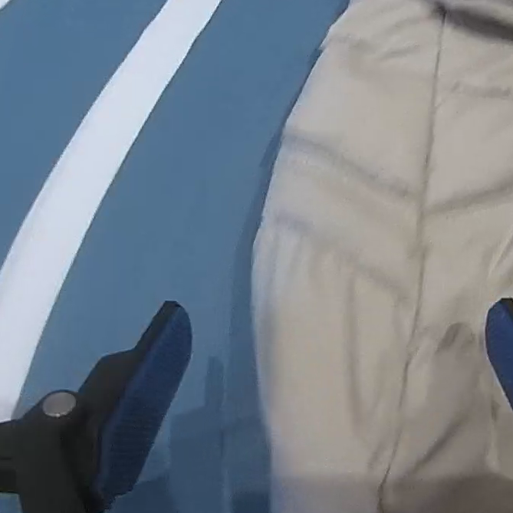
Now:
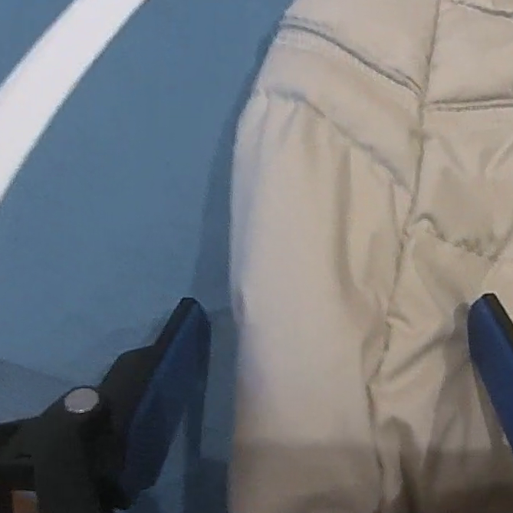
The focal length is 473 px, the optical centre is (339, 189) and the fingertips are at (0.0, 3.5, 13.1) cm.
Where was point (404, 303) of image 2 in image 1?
[410, 413]
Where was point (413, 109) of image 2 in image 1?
[413, 221]
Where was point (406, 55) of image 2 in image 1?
[403, 161]
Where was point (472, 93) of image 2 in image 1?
[470, 192]
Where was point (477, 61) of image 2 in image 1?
[474, 155]
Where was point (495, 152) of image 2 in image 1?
[495, 250]
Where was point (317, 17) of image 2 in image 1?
[315, 128]
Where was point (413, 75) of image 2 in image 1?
[412, 183]
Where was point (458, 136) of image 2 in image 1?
[458, 242]
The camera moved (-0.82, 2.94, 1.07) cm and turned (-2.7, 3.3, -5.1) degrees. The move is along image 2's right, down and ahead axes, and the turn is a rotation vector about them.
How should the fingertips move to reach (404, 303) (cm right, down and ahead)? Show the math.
Same point in image 1: (410, 413)
Lens distortion: too large to triangulate
Depth ≈ 10.8 cm
Right of the camera = (x - centre x) * depth / focal length = (404 - 339) * 10.8 / 473 = 1.5 cm
Down from the camera = (y - centre y) * depth / focal length = (303 - 189) * 10.8 / 473 = 2.6 cm
Offset = (right, down, depth) - fingertips = (1.5, 2.6, 10.8) - (0.0, 3.5, 13.1) = (1.5, -0.9, -2.3) cm
Between the fingers? maybe
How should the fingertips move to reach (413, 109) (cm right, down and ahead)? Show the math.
Same point in image 1: (413, 221)
Lens distortion: small
Corrected for the turn = (413, 221) rotated by (2.7, -3.3, 5.1) degrees = (383, 204)
Shift in y = 204 - 109 = 95 px
Pixels from centre = 204 - 189 = 15 px
Depth = (focal length * move down - pixels from centre * move ahead) / shift = (473 * 2.94 - 15 * 1.07) / 95 = (1390.62 - 16.05) / 95 = 1374.57 / 95 = 14.5 cm
Right of the camera = (x - centre x) * depth / focal length = (413 - 339) * 14.5 / 473 = 2.3 cm
Down from the camera = (y - centre y) * depth / focal length = (109 - 189) * 14.5 / 473 = -2.5 cm
Offset = (right, down, depth) - fingertips = (2.3, -2.5, 14.5) - (0.0, 3.5, 13.1) = (2.3, -6.0, 1.4) cm
Between the fingers? no
